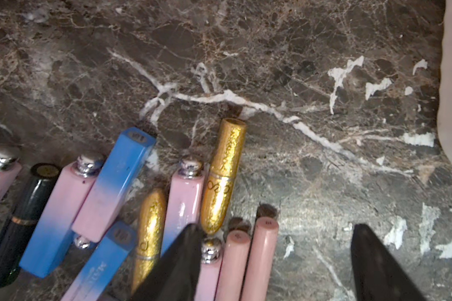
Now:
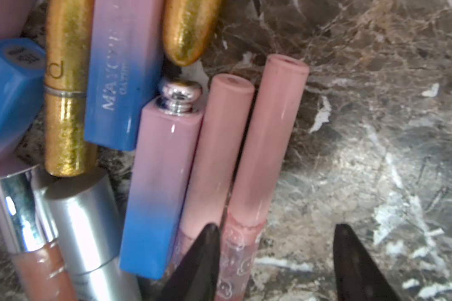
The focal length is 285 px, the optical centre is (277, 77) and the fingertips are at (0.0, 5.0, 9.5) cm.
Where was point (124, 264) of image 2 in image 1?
out of view
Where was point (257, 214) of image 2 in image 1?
out of view
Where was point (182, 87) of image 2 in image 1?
[211, 245]
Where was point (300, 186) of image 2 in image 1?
[281, 292]
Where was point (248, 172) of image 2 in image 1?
[249, 291]
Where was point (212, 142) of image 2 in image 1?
[228, 275]
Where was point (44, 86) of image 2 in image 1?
[135, 254]
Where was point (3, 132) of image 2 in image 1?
[108, 283]
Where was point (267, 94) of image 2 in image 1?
[257, 245]
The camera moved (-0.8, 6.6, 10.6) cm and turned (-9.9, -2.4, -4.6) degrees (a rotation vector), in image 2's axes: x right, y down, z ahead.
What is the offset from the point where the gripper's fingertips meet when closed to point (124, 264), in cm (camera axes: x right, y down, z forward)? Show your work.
In image 1: out of view, so can't triangulate
Depth by eye: about 11.8 cm
Right of the camera: about -6.3 cm
Down from the camera: about 7.3 cm
From the fingertips = (right, down, depth) - fingertips = (-6.3, 7.3, 11.8) - (0.0, 5.0, 9.5) = (-6.3, 2.3, 2.3) cm
Between the fingers? no
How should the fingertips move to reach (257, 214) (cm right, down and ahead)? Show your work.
In image 1: out of view, so can't triangulate
Depth by eye: about 11.6 cm
Right of the camera: about -0.8 cm
Down from the camera: about 5.2 cm
From the fingertips = (right, down, depth) - fingertips = (-0.8, 5.2, 11.6) - (0.0, 5.0, 9.5) = (-0.8, 0.2, 2.1) cm
Between the fingers? no
